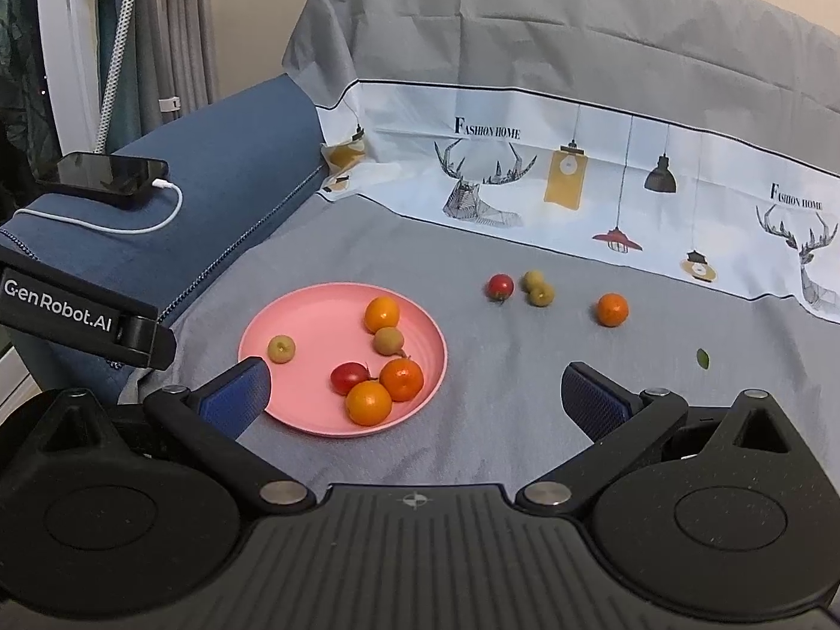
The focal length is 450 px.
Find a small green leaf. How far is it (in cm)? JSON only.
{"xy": [703, 358], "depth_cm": 43.4}
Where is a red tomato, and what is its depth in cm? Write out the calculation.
Location: (349, 378)
Edges: (331, 388), (364, 366)
Apparent span = √((364 - 331)² + (388 - 366)²) = 40 px
Real span ≈ 3.6 cm
Distance = focal length × real span / apparent span = 450 × 3.6 / 40 = 40.5 cm
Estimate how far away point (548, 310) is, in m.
0.509
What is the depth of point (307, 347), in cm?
43.1
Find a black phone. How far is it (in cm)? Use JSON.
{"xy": [104, 177], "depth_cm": 37.2}
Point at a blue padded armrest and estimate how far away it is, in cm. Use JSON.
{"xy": [229, 192], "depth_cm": 50.1}
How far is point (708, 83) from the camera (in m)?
0.607
